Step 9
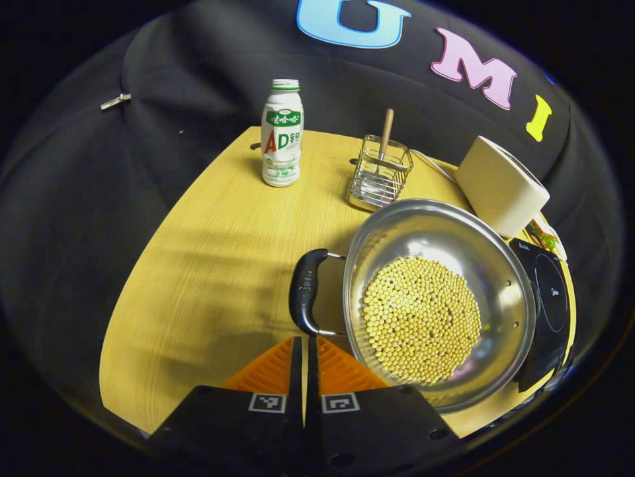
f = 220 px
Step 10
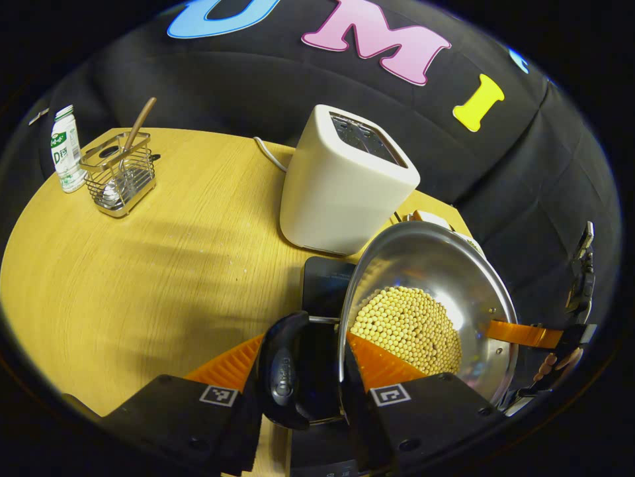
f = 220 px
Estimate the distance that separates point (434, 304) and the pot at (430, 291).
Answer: 21 millimeters
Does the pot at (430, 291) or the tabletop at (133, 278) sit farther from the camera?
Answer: the pot
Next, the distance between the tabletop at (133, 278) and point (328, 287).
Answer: 228 millimeters
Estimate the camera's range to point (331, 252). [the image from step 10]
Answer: 301 millimeters
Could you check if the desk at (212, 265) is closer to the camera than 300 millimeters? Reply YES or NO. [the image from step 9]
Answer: YES
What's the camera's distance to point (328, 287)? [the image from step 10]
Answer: 210 millimeters
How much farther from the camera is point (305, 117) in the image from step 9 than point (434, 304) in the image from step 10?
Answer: 302 millimeters
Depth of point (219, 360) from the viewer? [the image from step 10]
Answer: 88 millimeters
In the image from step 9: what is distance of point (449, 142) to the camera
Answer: 558 millimeters
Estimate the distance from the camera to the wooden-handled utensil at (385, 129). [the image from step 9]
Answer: 298 millimeters
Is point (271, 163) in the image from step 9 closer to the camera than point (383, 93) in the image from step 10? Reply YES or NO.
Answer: YES
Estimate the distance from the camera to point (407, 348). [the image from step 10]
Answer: 180 millimeters
